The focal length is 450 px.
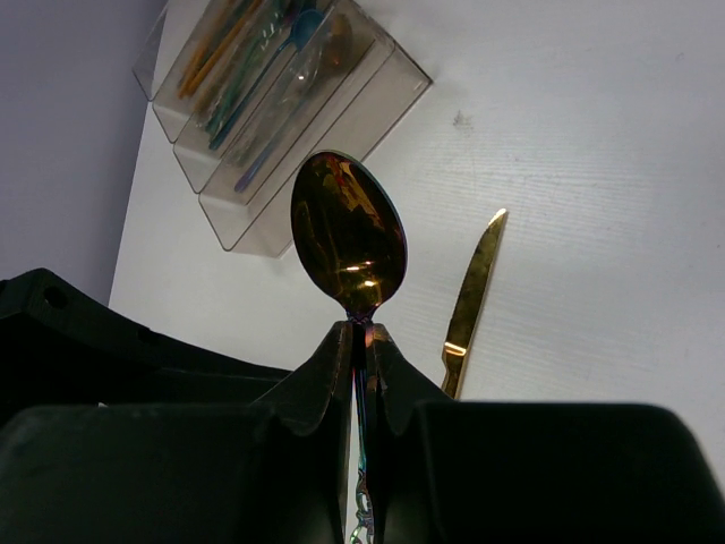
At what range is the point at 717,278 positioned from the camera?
0.25 metres

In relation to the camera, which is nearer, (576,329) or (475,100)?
(576,329)

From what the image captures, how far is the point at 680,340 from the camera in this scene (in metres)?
0.26

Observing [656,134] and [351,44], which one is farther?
[351,44]

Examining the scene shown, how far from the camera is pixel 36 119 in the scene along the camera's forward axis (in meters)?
0.56

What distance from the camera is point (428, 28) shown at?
371mm

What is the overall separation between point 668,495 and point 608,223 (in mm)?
291

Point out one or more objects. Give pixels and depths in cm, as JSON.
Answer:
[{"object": "iridescent spoon", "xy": [346, 232], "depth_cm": 13.5}, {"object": "worktop", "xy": [589, 170], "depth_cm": 29.1}]

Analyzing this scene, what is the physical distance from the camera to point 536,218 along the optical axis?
30.8 cm

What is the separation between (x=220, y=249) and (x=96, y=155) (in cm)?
28.2

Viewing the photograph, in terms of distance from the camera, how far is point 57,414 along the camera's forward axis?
0.03 meters

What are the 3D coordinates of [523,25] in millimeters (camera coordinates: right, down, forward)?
(122, -180, 325)

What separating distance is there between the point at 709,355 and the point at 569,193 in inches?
4.88

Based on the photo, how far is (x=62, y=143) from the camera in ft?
1.92

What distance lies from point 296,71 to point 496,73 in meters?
0.21

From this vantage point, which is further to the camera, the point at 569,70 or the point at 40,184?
the point at 40,184

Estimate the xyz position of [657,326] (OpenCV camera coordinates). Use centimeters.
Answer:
(17.7, 3.4, 26.2)

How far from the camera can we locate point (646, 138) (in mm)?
274
